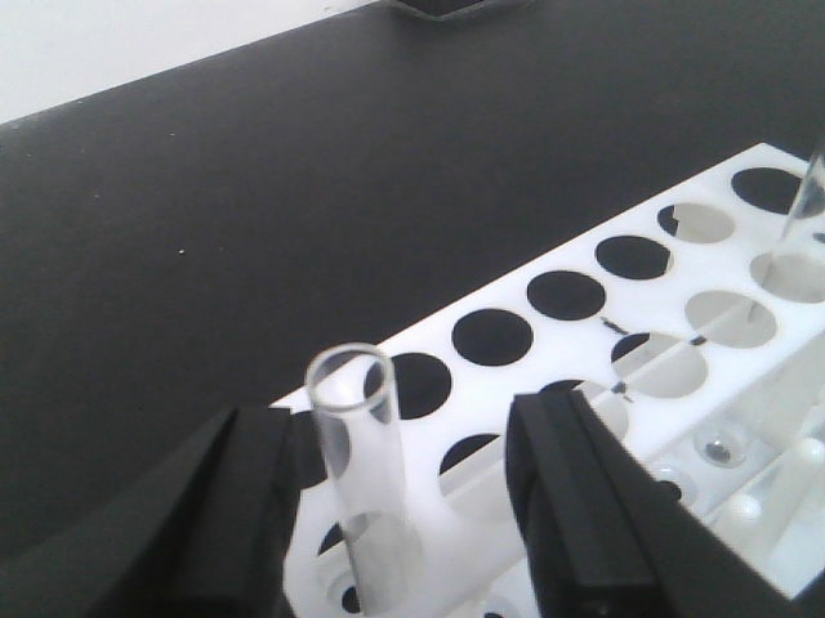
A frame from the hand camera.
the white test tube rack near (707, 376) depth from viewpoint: 16.9 centimetres
